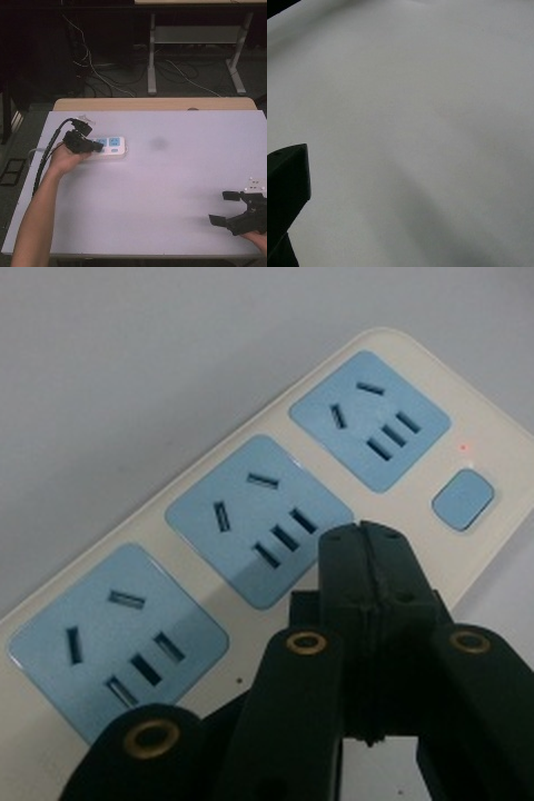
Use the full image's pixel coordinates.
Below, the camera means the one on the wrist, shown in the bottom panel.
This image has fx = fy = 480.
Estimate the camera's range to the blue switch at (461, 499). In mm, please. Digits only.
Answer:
126
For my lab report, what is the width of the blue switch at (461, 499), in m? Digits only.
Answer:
0.011
